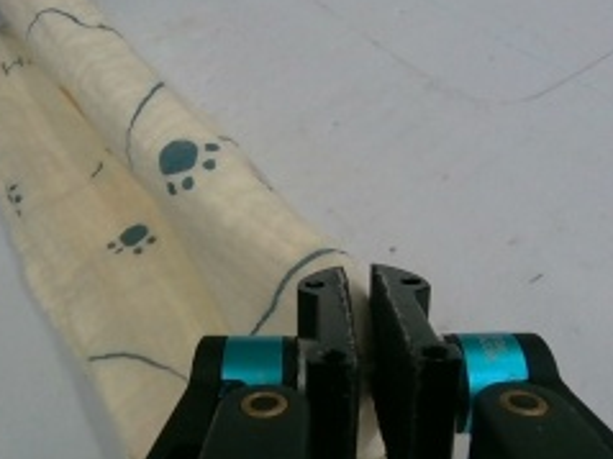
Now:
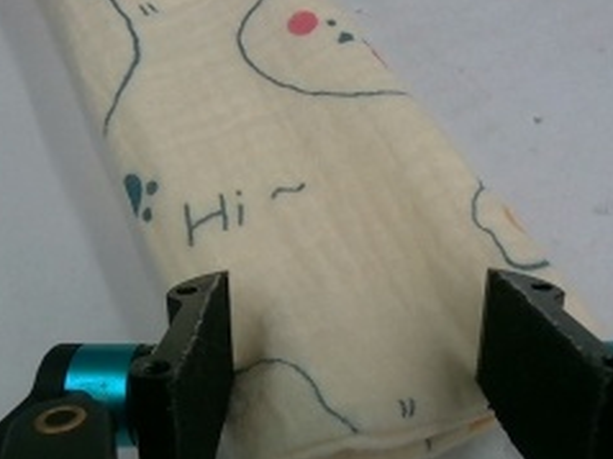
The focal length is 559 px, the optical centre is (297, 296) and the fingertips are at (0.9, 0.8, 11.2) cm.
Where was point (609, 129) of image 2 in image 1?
[449, 251]
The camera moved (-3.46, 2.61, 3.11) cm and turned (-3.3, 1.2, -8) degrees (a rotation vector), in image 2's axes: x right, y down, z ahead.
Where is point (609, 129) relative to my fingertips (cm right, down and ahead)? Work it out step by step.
Same point in image 1: (449, 251)
Lens distortion: small
Corrected for the turn = (449, 251) rotated by (3.3, -1.2, 8) degrees = (444, 240)
Shift in x = 444 - 609 = -165 px
Pixels from centre = 444 - 297 = 147 px
Depth = (focal length * move right - pixels from centre * move ahead) / shift = (559 * (-3.46) - 147 * 3.11) / (-165) = (-1934.14 - 457.17) / (-165) = -2391.31 / (-165) = 14.5 cm
Right of the camera = (x - centre x) * depth / focal length = (609 - 297) * 14.5 / 559 = 8.1 cm
Down from the camera = (y - centre y) * depth / focal length = (129 - 296) * 14.5 / 559 = -4.3 cm
From the fingertips = (right, down, depth) - fingertips = (8.1, -4.3, 14.5) - (0.9, 0.8, 11.2) = (7.2, -5.1, 3.3) cm
Between the fingers? no
